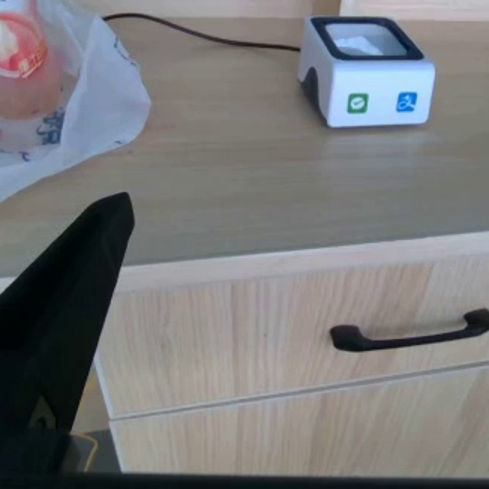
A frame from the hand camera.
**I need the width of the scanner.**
~12.3 centimetres

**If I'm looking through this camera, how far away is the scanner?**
~39.7 centimetres

